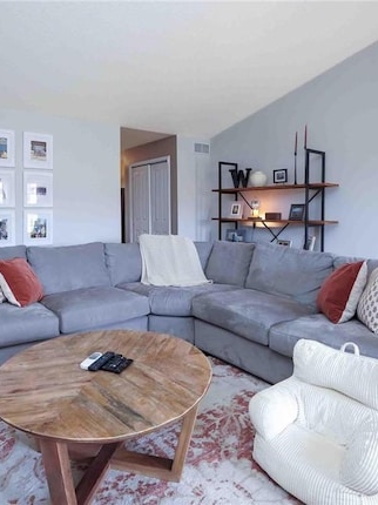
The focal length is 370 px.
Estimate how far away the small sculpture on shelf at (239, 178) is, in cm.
530.9
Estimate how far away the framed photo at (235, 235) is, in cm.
540.6
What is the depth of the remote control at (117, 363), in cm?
166.9
